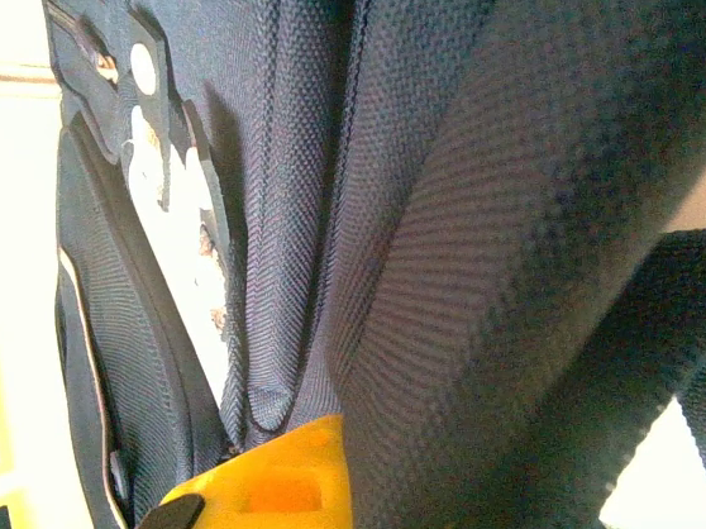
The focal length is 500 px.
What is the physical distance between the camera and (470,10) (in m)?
0.068

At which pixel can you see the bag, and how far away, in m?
(459, 276), 0.061 m

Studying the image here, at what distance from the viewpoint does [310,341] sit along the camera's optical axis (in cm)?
11.7

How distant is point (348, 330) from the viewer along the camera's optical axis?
0.098 m

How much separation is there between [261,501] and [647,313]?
54 mm

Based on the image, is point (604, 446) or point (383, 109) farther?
point (383, 109)

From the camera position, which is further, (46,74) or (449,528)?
(46,74)

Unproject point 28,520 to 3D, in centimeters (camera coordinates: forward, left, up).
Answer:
(51.6, 33.4, -26.3)

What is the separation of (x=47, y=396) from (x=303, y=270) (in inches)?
21.52

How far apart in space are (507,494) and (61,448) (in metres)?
0.602

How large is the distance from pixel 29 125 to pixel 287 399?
56.8cm

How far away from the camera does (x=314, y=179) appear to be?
99mm

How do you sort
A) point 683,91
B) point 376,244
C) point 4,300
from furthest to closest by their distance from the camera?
point 4,300 > point 376,244 > point 683,91

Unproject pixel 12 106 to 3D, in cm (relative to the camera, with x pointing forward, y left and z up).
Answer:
(53.1, 36.6, 16.9)

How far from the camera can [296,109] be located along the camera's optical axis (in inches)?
3.68

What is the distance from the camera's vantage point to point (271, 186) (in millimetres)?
102

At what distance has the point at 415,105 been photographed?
0.077 meters

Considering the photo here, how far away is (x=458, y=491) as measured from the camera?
0.206 ft
